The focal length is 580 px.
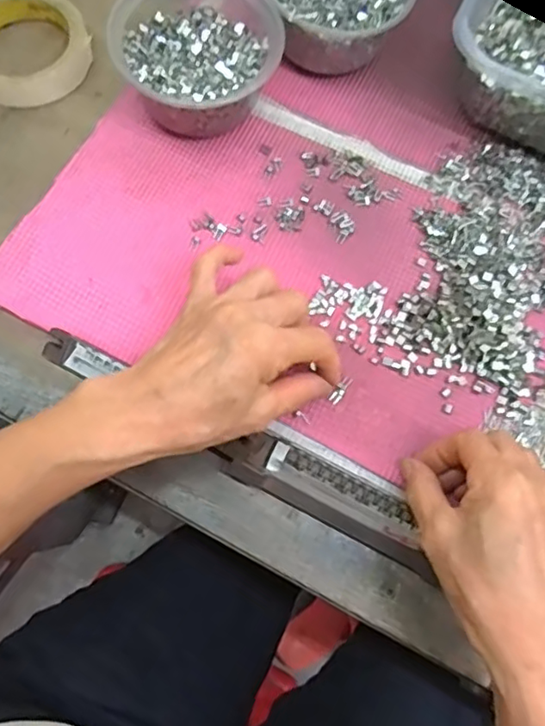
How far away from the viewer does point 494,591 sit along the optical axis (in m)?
0.273

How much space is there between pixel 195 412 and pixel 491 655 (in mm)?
178

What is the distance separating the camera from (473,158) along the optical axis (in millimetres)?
430

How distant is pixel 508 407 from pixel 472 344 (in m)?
0.046

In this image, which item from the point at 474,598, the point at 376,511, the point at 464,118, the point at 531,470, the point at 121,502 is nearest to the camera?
the point at 474,598

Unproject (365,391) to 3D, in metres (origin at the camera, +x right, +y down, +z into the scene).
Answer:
(0.060, 0.019, 0.377)

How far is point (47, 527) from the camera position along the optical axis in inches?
36.68

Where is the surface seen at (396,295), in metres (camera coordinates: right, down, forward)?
(0.085, -0.046, 0.397)

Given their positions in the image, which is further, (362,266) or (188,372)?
(362,266)

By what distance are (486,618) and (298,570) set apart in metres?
0.116

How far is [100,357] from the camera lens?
0.363 metres

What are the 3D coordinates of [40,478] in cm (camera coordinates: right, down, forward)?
(-11.3, 5.6, 28.0)

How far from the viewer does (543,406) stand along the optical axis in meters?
0.380

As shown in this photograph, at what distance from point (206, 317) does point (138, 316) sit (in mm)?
85

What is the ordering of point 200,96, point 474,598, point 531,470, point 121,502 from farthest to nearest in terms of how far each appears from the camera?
1. point 121,502
2. point 200,96
3. point 531,470
4. point 474,598

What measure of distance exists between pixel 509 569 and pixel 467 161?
0.295m

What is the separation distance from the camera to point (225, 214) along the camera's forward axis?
406 mm

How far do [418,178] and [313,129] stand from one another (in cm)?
8.7

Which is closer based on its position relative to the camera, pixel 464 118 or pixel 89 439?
pixel 89 439

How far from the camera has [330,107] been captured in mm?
446

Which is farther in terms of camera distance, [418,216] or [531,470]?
[418,216]

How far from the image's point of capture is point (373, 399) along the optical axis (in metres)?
0.376

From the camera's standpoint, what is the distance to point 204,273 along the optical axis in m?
0.335
